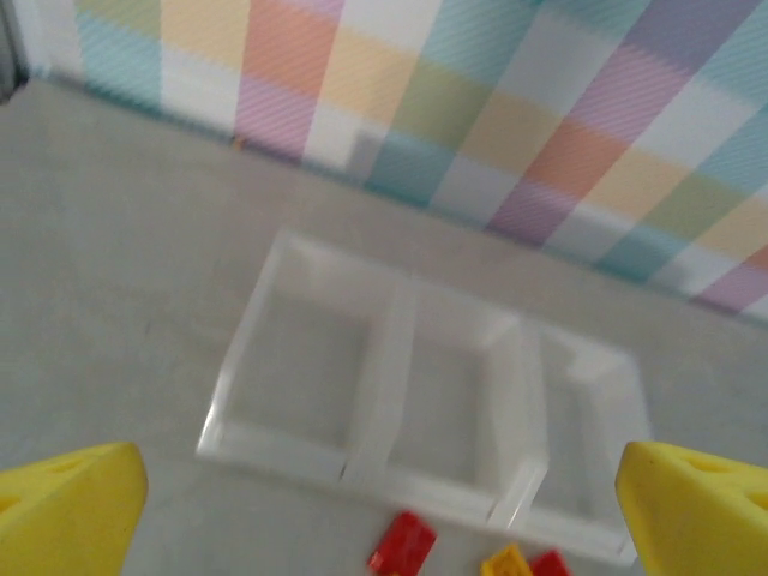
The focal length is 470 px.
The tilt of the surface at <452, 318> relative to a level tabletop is 89 deg.
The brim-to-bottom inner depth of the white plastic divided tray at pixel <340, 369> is 8 centimeters.
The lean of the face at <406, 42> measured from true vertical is 2 deg.
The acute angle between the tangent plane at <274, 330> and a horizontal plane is 1 deg.
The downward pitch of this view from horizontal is 48 deg.
